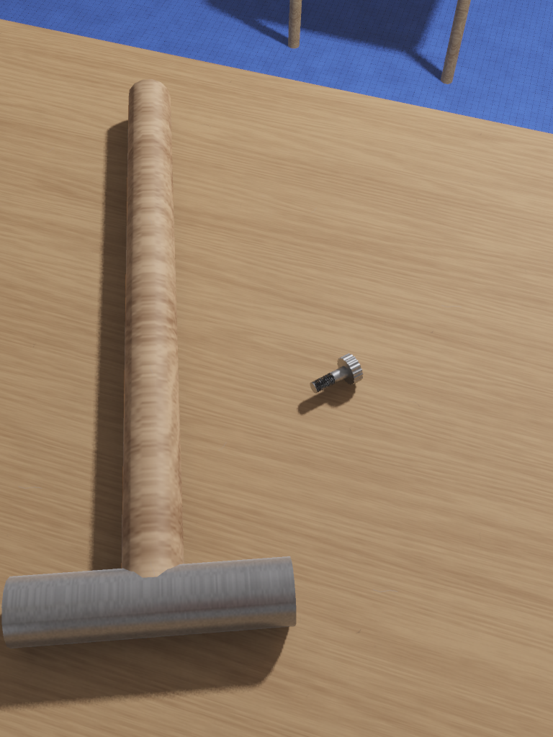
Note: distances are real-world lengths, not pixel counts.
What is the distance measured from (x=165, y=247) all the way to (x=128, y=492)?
138mm

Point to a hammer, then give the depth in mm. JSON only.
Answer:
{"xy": [150, 458], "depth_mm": 364}

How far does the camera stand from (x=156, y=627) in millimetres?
330

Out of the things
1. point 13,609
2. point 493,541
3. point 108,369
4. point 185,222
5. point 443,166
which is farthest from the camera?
point 443,166

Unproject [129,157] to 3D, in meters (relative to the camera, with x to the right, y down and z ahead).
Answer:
(-0.081, -0.117, 0.481)

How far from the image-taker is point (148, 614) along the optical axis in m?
0.328

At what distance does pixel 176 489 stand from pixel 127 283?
11.7cm

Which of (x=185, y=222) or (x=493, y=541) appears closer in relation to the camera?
(x=493, y=541)

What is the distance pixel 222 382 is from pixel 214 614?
124mm

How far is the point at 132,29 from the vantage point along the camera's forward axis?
2.134 meters

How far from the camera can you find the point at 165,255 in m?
0.435

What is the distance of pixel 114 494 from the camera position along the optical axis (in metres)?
0.383

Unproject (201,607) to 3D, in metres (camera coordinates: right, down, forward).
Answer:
(-0.028, 0.090, 0.329)

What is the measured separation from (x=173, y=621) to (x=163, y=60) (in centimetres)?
37.9

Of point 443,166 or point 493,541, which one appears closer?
point 493,541

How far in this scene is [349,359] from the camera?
411mm

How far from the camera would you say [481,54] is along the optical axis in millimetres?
2116

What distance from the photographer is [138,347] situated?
0.399 meters
